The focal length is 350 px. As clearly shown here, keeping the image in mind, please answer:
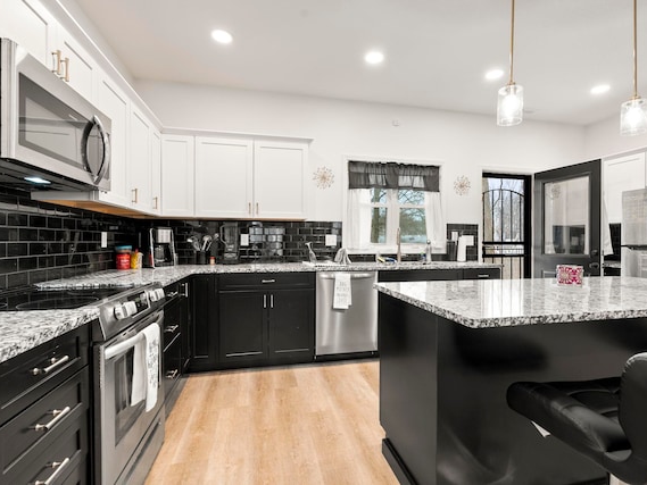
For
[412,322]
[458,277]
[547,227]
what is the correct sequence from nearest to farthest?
[412,322], [458,277], [547,227]

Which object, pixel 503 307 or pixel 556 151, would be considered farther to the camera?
pixel 556 151

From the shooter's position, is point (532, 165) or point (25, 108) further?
point (532, 165)

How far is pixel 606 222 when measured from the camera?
3599 millimetres

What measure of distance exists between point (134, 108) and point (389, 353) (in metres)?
2.57

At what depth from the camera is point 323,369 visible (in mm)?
3158

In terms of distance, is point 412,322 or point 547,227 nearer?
point 412,322

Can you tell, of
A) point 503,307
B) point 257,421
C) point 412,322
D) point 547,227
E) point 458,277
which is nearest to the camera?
point 503,307

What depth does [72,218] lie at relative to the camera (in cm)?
247

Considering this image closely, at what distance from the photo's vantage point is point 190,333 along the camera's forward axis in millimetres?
2993

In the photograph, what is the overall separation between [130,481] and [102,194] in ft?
5.10

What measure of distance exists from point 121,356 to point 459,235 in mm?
3874

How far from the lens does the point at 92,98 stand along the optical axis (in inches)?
81.9

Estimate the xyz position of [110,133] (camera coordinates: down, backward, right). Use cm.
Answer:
(-68, -221, -132)

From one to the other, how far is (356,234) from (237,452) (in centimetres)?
256

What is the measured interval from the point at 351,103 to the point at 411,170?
41.3 inches

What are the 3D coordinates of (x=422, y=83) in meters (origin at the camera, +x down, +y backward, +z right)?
(-1.64, -3.56, 1.03)

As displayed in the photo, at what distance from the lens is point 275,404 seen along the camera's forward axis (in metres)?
2.48

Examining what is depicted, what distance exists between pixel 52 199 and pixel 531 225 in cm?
501

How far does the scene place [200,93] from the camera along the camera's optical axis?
3.69 metres

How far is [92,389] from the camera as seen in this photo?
1317 millimetres

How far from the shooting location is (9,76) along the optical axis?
4.22ft

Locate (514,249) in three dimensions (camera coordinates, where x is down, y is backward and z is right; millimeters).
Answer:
(94, -4663, 2617)
